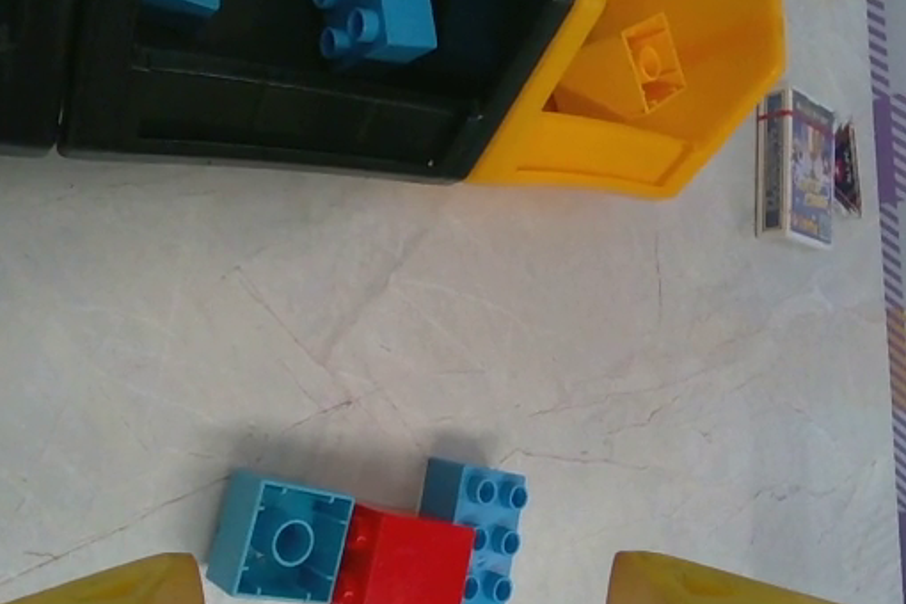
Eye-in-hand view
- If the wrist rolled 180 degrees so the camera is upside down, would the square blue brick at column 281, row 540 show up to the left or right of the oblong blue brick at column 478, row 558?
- Right
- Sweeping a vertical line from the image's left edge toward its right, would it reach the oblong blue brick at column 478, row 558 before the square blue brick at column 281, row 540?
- No
